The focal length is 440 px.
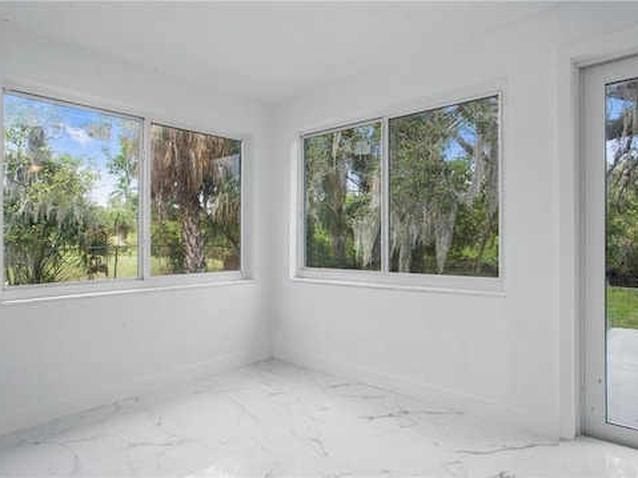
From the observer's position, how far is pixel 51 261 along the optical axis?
9.80 ft

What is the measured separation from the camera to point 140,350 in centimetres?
329

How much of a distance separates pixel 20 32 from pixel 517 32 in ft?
10.1

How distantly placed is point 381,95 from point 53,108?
92.3 inches

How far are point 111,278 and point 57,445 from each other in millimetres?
1194

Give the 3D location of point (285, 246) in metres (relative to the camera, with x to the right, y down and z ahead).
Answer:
(-0.31, 0.07, 4.11)

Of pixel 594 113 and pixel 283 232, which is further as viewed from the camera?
pixel 283 232

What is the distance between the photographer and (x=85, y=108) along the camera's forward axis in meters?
3.15

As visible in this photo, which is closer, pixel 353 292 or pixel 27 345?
pixel 27 345

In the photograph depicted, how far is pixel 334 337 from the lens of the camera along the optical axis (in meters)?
3.72

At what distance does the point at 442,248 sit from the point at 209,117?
223 centimetres

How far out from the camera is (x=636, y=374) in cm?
237

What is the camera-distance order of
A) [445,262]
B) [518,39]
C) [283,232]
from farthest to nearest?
[283,232] > [445,262] > [518,39]

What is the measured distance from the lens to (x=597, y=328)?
2470 millimetres

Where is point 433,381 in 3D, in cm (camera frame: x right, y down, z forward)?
(81, 101, 307)

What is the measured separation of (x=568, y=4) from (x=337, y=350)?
113 inches

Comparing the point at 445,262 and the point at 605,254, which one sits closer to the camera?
the point at 605,254

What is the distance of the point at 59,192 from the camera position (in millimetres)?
3038

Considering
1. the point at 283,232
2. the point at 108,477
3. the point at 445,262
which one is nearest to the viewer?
the point at 108,477

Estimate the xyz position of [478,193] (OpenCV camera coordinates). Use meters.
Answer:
(1.11, -0.31, 2.99)

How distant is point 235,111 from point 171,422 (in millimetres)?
2595

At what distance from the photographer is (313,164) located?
4.07 m

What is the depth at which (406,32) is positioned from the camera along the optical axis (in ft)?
9.15
